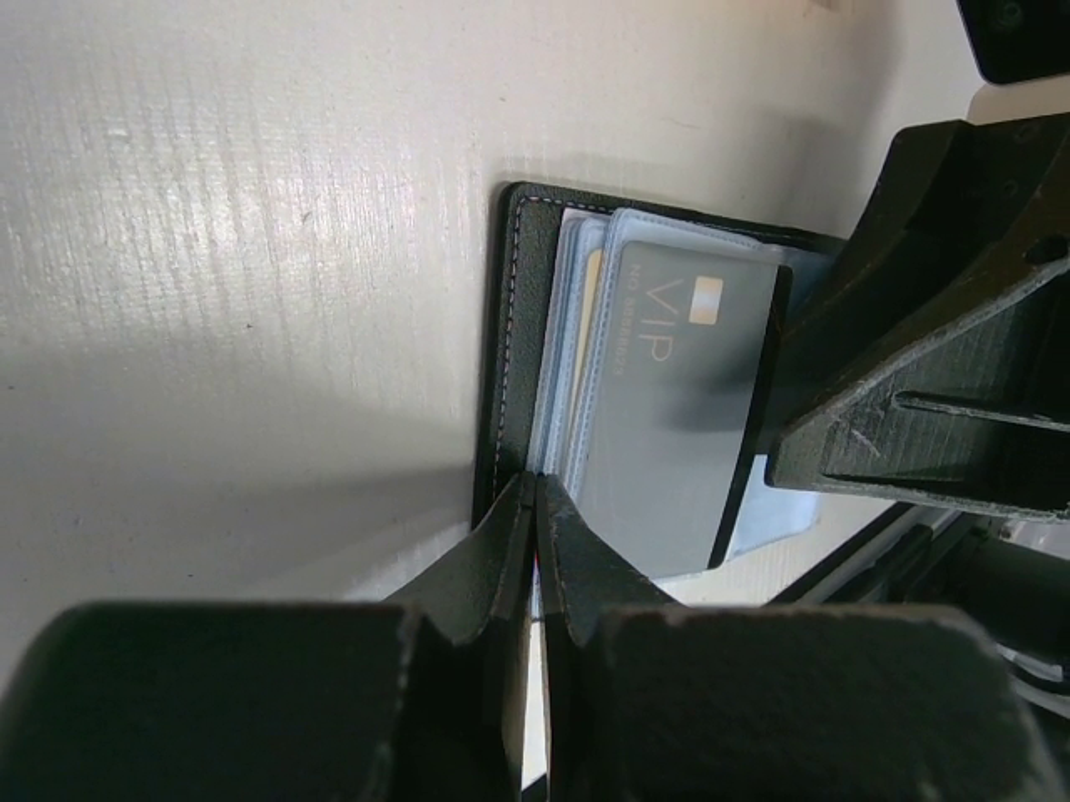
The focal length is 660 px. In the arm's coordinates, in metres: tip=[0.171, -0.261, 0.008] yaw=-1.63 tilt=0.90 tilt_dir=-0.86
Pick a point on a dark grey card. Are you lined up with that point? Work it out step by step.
Dark grey card: at (692, 324)
Where the gripper would land, going straight down: (522, 483)
Offset right in the picture ≈ 0.038 m
Offset up in the picture ≈ 0.034 m
Picture right, in the arm's axes = (cos(yaw), sin(yaw)) = (cos(-1.63), sin(-1.63)) = (-0.059, -0.998)
Picture up, in the arm's axes = (-sin(yaw), cos(yaw)) = (0.998, -0.059)
Move = offset right * picture right + offset up * picture up = 0.038 * (-0.059, -0.998) + 0.034 * (0.998, -0.059) = (0.032, -0.040) m
Goal = tip + move = (0.171, -0.261) + (0.032, -0.040) = (0.203, -0.301) m
Length of the move = sqrt(0.032^2 + (-0.040)^2) = 0.051 m
Lined up (within 0.02 m)? 0.051 >= 0.02, so no
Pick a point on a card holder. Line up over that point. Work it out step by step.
Card holder: at (529, 209)
Where the gripper would land, going straight down: (522, 483)
Offset right in the picture ≈ -0.002 m
Offset up in the picture ≈ 0.060 m
Picture right, in the arm's axes = (cos(yaw), sin(yaw)) = (cos(-1.63), sin(-1.63)) = (-0.059, -0.998)
Picture up, in the arm's axes = (-sin(yaw), cos(yaw)) = (0.998, -0.059)
Move = offset right * picture right + offset up * picture up = -0.002 * (-0.059, -0.998) + 0.060 * (0.998, -0.059) = (0.060, -0.002) m
Goal = tip + move = (0.171, -0.261) + (0.060, -0.002) = (0.231, -0.263) m
Length of the move = sqrt(0.060^2 + (-0.002)^2) = 0.060 m
Already lined up (within 0.02 m)? 0.060 >= 0.02, so no
